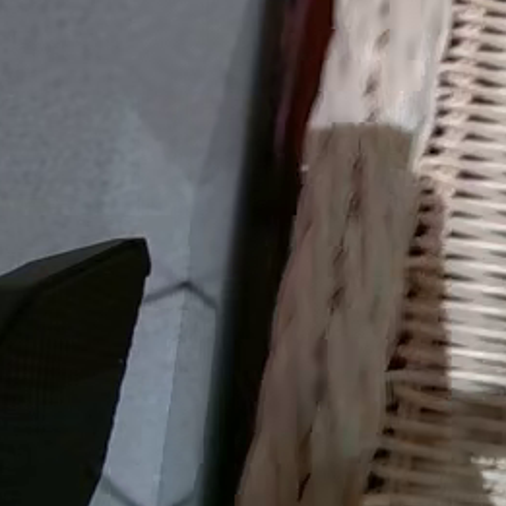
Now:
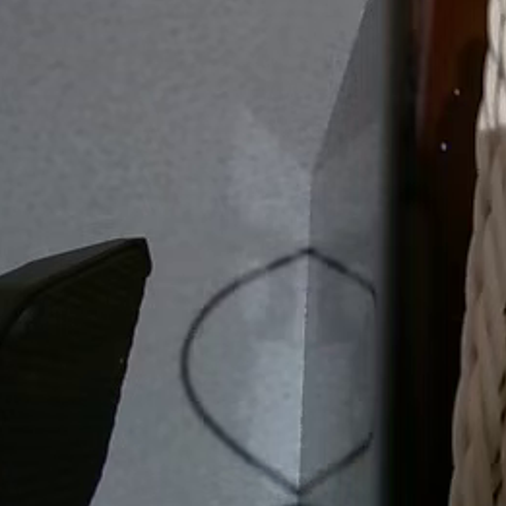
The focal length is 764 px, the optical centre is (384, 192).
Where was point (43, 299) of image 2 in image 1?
on the gripper
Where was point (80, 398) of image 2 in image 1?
on the gripper
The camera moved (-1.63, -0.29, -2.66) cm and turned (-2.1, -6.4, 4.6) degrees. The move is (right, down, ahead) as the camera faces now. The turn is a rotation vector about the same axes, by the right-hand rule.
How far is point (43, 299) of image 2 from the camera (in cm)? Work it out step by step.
Same point in image 1: it moves with the camera, so can't triangulate
Depth by eye ≈ 8.5 cm
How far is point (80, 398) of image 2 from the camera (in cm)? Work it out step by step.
Same point in image 1: it moves with the camera, so can't triangulate
Depth by eye ≈ 9.2 cm
